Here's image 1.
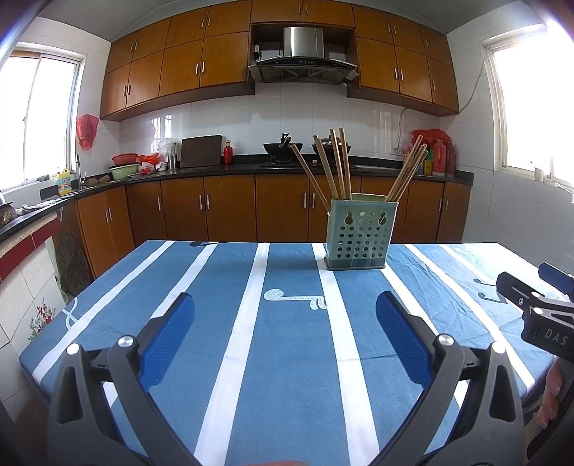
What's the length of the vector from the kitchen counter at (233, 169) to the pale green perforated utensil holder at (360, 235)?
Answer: approximately 4.2 feet
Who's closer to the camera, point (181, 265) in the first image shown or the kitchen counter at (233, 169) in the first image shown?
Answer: point (181, 265) in the first image shown
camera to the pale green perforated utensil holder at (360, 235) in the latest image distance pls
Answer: approximately 1.3 feet
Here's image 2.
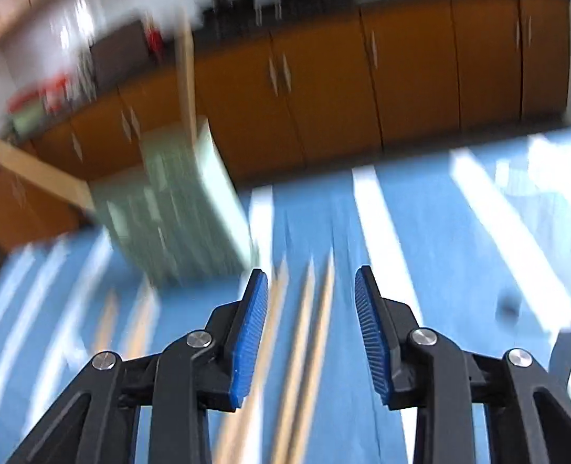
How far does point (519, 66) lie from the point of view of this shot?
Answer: approximately 3.5 feet
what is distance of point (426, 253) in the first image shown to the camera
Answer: approximately 1.6 feet
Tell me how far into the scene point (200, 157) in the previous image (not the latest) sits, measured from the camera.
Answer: approximately 5.9 feet
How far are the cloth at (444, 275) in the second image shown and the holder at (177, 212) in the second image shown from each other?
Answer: approximately 0.8 feet
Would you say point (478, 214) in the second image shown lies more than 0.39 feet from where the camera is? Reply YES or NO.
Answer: YES
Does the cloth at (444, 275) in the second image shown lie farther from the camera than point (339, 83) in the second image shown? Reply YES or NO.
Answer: NO
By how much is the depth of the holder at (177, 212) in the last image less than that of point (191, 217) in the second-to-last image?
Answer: 4.1 feet
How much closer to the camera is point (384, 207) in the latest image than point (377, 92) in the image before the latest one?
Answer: 3.6 feet
